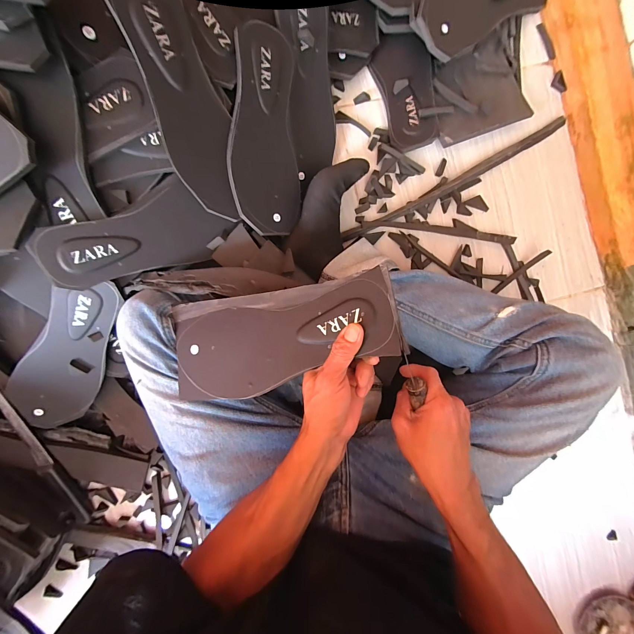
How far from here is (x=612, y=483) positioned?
0.525m

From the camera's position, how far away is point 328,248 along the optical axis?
415 mm

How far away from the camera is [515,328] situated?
34.9 cm

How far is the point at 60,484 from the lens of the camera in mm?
447

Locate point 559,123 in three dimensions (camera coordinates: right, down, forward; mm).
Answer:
(413, -329, 487)

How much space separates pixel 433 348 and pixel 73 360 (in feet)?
1.648

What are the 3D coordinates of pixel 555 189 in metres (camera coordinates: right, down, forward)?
(0.417, -0.222, 0.499)

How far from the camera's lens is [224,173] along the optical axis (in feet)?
1.227

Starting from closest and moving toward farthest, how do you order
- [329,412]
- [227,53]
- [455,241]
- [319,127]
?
[329,412]
[227,53]
[319,127]
[455,241]

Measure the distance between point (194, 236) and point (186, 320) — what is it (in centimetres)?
13.1

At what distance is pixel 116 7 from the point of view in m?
0.284

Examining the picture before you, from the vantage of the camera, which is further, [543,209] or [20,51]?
[543,209]

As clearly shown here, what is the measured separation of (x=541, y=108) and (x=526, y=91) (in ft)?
0.128

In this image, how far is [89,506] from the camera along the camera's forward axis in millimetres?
474

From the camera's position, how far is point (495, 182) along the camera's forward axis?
493mm

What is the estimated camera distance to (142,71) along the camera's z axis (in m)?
0.313

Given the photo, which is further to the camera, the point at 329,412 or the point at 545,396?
the point at 545,396

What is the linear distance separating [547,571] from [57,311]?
2.965ft

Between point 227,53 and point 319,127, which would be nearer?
point 227,53

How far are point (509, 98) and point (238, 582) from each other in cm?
75.0

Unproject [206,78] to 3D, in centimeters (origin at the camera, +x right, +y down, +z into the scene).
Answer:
(-13.3, -28.6, 34.2)

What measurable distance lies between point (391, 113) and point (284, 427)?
0.508 m

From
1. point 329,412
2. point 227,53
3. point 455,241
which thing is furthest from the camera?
point 455,241
